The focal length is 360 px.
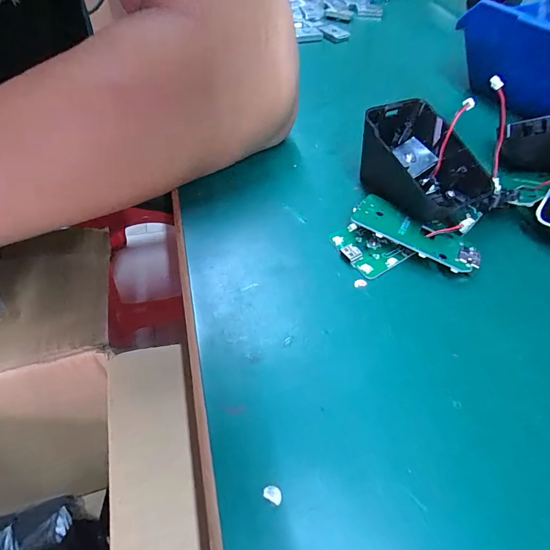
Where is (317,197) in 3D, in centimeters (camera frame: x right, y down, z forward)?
(2.5, -4.4, 20.8)

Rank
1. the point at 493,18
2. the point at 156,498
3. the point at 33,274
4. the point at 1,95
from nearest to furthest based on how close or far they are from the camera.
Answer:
the point at 1,95, the point at 156,498, the point at 493,18, the point at 33,274

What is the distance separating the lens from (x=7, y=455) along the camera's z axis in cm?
35.7

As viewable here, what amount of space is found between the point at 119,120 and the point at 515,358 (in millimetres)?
272

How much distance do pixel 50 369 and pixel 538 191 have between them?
13.47 inches

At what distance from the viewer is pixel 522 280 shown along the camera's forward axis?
8.28 inches

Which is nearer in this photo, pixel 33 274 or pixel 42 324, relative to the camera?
pixel 42 324

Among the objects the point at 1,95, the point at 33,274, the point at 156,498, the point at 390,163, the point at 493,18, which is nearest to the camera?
the point at 1,95

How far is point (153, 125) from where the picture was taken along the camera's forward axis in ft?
0.550

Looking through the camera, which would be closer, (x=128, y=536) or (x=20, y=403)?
(x=128, y=536)

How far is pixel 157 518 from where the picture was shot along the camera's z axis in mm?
212

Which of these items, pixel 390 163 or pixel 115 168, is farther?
pixel 390 163

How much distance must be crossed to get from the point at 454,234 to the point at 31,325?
30.8cm

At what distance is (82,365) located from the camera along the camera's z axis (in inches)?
10.79

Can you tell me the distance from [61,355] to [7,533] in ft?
1.348

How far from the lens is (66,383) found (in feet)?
0.935

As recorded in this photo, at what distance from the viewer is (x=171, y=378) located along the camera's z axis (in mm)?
269

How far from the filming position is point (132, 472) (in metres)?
0.226

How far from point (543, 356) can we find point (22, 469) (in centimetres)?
50.1

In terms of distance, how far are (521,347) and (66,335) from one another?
324mm

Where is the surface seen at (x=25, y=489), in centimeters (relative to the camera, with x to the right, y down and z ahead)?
(-31.1, 26.7, 45.0)

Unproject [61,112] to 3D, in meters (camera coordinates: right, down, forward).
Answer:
(-0.094, -0.071, 0.159)

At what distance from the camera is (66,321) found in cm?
29.3
